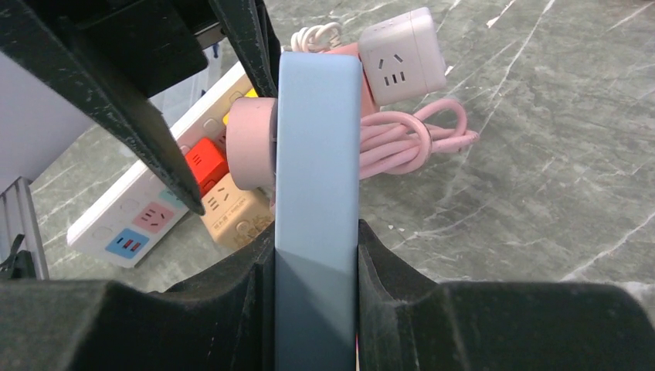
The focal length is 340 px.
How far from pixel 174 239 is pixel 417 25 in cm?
36.1

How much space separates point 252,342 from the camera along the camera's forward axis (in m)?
0.085

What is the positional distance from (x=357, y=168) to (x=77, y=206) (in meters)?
0.579

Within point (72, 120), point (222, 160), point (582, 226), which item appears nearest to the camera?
point (582, 226)

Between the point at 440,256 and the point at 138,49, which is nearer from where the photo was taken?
the point at 138,49

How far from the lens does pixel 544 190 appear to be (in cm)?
27.6

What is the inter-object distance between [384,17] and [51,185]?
0.619 m

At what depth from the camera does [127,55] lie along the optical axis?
156 mm

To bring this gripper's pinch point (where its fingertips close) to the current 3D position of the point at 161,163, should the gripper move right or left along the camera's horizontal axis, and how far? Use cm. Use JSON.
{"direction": "left", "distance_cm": 6.8}

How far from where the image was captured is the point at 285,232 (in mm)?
107

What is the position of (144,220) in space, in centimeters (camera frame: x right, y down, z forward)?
(-22.4, 4.3, 39.4)

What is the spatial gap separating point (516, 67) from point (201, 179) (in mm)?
340

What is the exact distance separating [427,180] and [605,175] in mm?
138

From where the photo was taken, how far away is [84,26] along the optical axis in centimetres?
13.8

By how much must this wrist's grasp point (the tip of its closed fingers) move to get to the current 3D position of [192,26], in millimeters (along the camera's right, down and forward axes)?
(-66, -99, 21)

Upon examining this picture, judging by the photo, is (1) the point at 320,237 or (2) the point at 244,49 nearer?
(1) the point at 320,237

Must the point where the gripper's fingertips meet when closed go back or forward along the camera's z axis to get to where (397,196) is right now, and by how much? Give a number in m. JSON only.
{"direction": "forward", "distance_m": 0.174}

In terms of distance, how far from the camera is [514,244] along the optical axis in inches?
10.51

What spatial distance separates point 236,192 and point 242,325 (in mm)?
259

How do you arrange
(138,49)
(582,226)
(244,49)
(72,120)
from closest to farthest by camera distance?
1. (244,49)
2. (138,49)
3. (582,226)
4. (72,120)

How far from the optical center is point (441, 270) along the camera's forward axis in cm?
27.9

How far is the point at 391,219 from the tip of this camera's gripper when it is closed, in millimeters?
178

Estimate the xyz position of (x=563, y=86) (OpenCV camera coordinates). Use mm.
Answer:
(214, -90, 309)

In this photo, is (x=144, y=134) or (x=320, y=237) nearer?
(x=320, y=237)

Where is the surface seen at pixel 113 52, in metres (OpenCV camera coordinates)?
(-0.101, -0.060, 0.152)

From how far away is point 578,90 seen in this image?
0.302 meters

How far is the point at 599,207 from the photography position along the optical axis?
0.256 m
